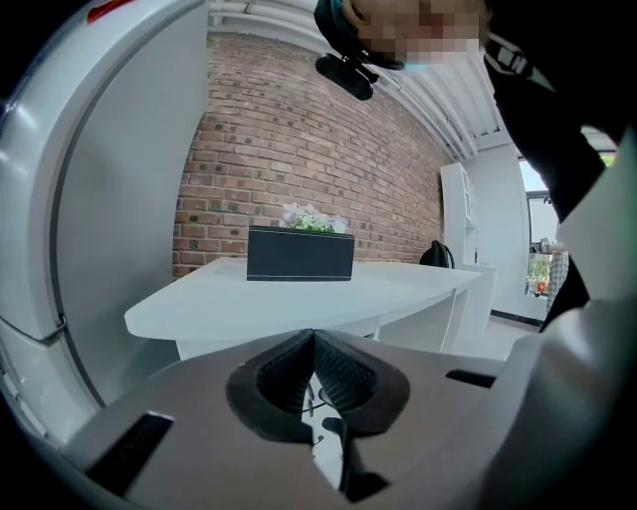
is the point at (430, 242) more distant from the lens than the point at (308, 259)
yes

Of the point at (340, 343) and the point at (269, 272), which one is farther from the camera?
Probably the point at (269, 272).

Please verify whether the lens is less than 260 cm from the point at (399, 258).
yes

From the camera, how far is the point at (246, 249)?
Close to 65 cm.

What's the as-the-crow-flies distance from the point at (442, 251) to the point at (269, 272)?
130 cm

